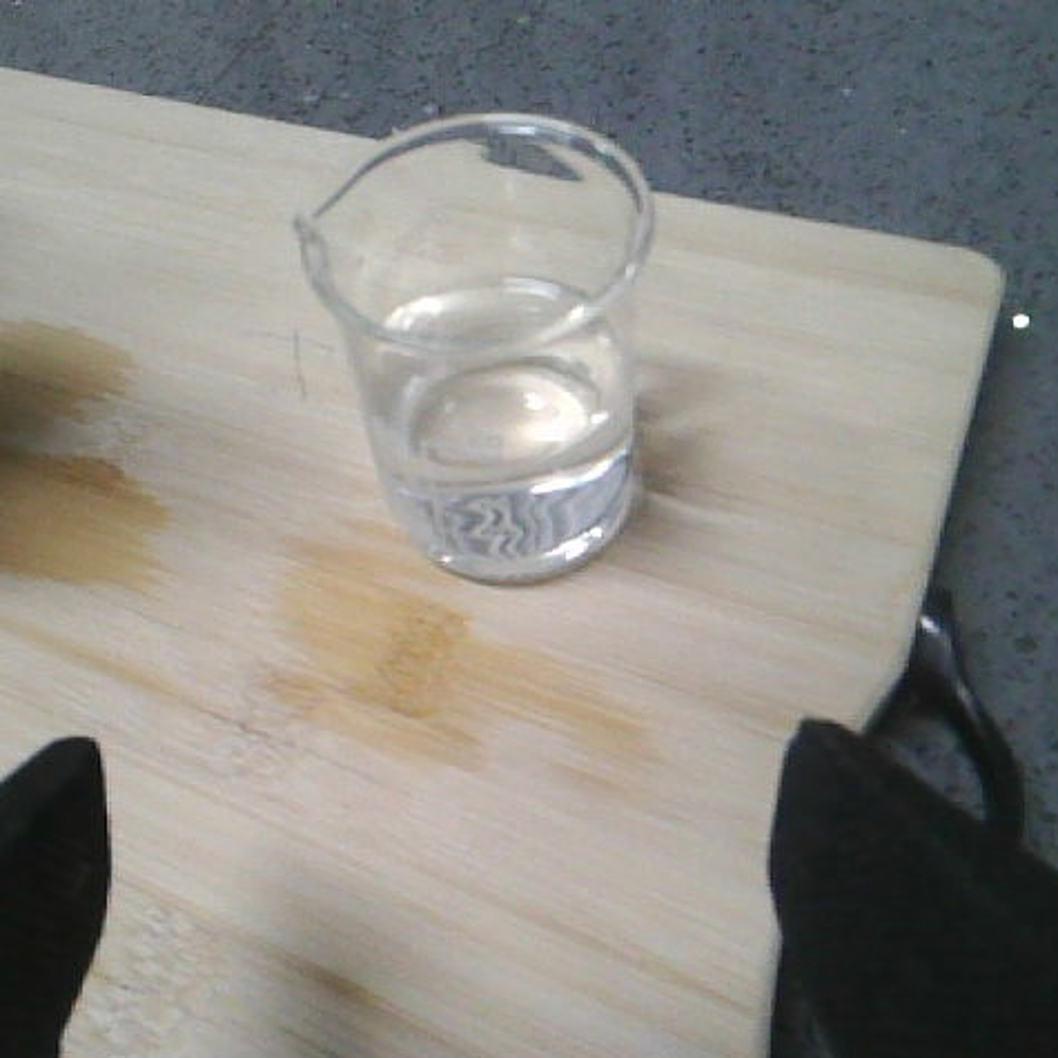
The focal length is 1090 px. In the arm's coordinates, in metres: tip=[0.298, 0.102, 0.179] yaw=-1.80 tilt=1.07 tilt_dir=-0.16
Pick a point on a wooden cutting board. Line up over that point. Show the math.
Wooden cutting board: pixel (442, 823)
Going straight down, the gripper lands at: (503, 947)
Offset right in the image ~ -0.008 m
Offset up in the image ~ 0.019 m
Image right, in the arm's axes = (cos(yaw), sin(yaw)) = (cos(-1.80), sin(-1.80)) = (-0.227, -0.974)
Image up, in the arm's axes = (-sin(yaw), cos(yaw)) = (0.974, -0.227)
Move = offset right * image right + offset up * image up = -0.008 * (-0.227, -0.974) + 0.019 * (0.974, -0.227) = (0.020, 0.003) m
New position = tip + move = (0.298, 0.102) + (0.020, 0.003) = (0.318, 0.105) m
Distance to move = sqrt(0.020**2 + 0.003**2) = 0.02022 m
Lined up to begin with (within 0.02 m)? 0.02022 >= 0.02, so no
